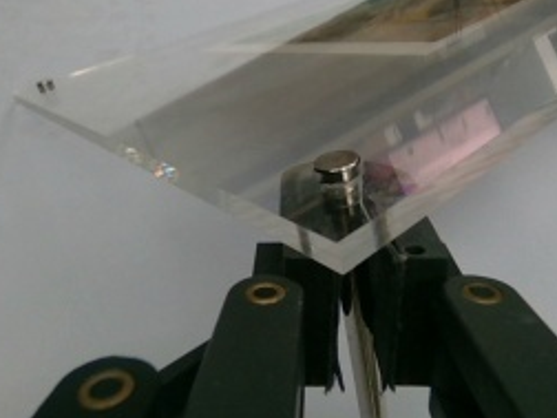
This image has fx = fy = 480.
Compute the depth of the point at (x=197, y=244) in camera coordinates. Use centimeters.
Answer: 20.5 cm
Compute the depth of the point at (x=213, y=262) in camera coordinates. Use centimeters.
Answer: 19.9 cm
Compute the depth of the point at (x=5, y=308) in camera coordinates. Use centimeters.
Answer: 18.0 cm
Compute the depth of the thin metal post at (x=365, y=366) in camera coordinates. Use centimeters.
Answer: 9.3 cm
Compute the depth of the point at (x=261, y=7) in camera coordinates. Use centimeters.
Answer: 33.6 cm
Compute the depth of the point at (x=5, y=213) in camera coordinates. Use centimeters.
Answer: 20.8 cm
